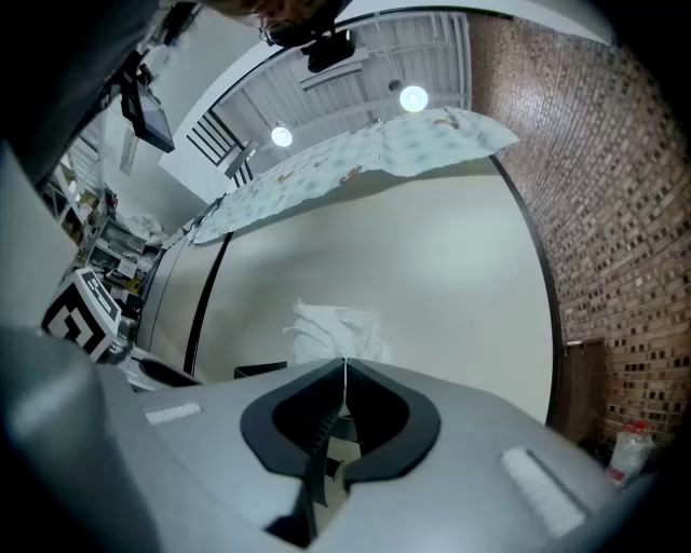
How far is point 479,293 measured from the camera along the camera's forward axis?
0.571 ft

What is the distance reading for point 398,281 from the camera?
228mm

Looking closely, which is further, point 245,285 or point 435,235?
point 245,285

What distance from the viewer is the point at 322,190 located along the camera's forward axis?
1.218 ft

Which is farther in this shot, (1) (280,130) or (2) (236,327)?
(1) (280,130)

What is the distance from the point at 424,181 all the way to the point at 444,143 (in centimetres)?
12.6

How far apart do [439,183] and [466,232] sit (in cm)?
12.5

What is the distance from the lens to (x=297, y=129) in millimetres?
2597

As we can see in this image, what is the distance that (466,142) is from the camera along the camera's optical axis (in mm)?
245

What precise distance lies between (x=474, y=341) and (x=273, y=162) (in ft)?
13.86

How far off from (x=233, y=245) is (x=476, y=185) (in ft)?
2.33

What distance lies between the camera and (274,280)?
34.2cm

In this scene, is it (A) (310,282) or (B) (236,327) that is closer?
(A) (310,282)

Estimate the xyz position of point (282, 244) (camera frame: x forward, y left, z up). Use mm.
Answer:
(382, 160, 75)

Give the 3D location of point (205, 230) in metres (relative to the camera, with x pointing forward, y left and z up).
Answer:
(0.718, 0.784, 0.246)

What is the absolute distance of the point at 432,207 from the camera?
0.821 ft

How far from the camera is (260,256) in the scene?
0.41 metres

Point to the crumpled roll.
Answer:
(335, 328)
